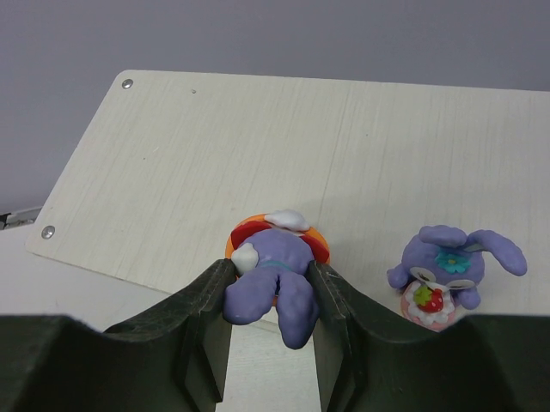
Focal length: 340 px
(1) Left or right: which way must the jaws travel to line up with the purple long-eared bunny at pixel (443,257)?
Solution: Right!
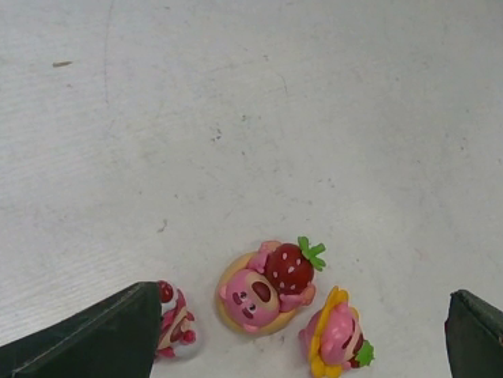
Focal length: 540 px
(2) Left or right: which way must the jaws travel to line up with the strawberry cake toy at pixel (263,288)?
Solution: Left!
